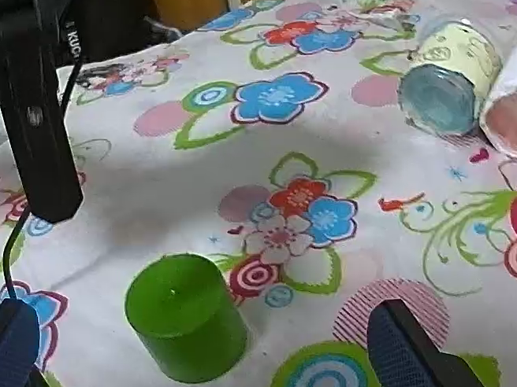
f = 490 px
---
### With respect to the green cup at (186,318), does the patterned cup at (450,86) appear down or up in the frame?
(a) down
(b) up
b

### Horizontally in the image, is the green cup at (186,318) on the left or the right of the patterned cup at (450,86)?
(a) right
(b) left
b

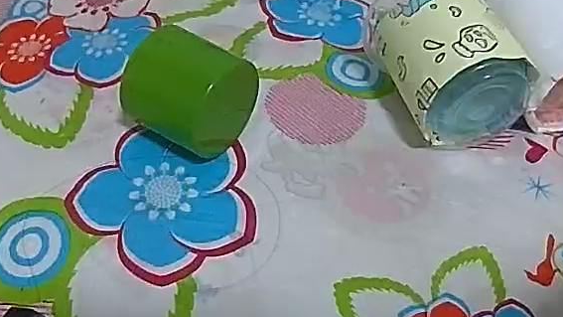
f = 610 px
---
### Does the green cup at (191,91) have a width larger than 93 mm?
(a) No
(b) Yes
a

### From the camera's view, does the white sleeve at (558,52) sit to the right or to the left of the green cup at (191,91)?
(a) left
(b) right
b

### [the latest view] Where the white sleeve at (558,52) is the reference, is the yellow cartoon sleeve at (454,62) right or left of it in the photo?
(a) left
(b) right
a

